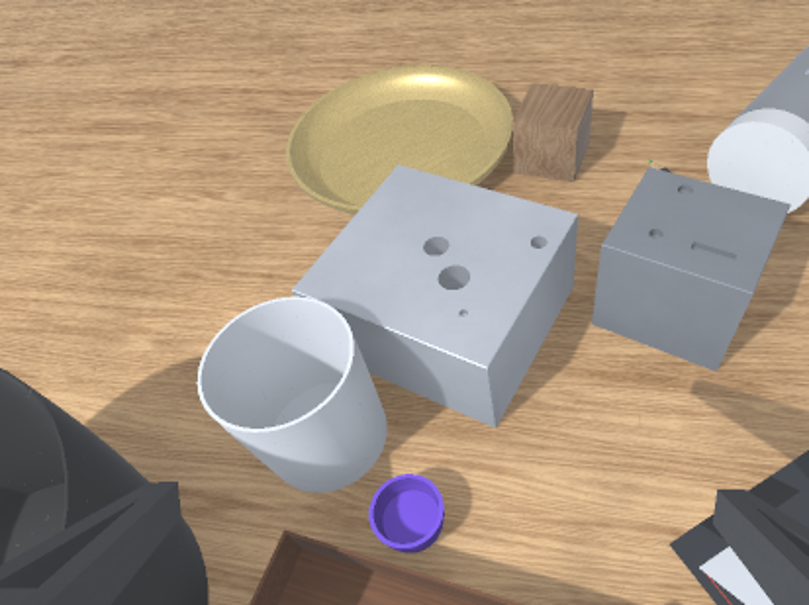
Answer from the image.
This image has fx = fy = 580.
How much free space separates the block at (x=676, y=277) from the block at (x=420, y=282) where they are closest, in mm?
21
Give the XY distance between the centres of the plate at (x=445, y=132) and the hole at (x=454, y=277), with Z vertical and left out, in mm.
197
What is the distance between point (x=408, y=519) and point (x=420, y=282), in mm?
121
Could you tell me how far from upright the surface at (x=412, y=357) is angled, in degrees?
0
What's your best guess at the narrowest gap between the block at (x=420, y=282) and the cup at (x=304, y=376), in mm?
9
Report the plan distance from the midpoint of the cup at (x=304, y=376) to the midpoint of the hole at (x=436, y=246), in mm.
105
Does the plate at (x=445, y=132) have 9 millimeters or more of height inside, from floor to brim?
yes
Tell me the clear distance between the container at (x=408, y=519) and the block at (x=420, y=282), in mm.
47
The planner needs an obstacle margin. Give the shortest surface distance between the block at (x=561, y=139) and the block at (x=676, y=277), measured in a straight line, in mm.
78
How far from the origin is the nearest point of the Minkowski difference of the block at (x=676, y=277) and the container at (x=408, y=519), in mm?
138
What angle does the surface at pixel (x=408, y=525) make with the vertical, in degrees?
90
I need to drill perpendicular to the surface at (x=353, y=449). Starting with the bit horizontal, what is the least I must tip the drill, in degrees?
2
